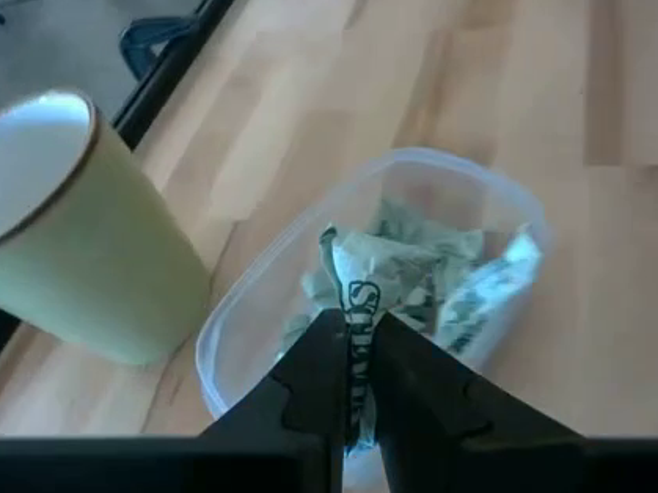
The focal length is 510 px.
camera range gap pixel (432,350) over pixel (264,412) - 22 millimetres
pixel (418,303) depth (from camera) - 217 millimetres
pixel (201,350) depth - 203 millimetres
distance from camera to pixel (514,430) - 60 millimetres
